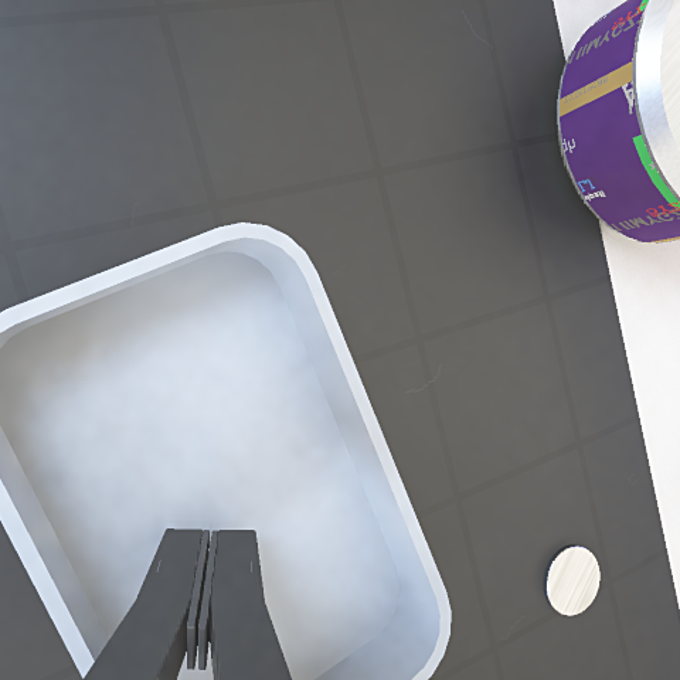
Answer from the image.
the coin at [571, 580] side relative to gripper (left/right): right
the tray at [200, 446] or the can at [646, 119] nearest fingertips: the tray
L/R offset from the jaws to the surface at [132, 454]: left 2.0 cm
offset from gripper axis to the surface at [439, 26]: right 7.2 cm, up 14.3 cm
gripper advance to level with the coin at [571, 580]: 3.5 cm
